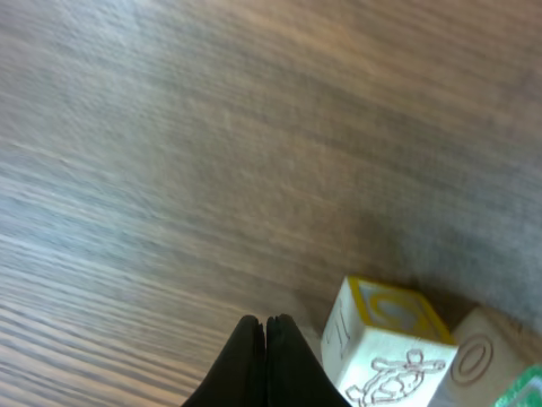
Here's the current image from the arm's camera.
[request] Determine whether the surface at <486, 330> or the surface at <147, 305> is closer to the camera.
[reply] The surface at <486, 330>
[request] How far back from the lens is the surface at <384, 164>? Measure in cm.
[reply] 11.9 cm
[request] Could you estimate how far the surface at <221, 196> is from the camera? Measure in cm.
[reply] 12.4 cm
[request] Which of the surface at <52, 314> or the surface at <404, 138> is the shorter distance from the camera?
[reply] The surface at <404, 138>
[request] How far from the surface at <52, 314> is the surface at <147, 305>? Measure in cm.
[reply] 3.8 cm
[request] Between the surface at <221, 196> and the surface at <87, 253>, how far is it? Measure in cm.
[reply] 5.5 cm
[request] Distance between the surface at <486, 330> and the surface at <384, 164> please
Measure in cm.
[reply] 6.2 cm
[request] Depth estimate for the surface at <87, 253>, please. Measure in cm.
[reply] 13.2 cm
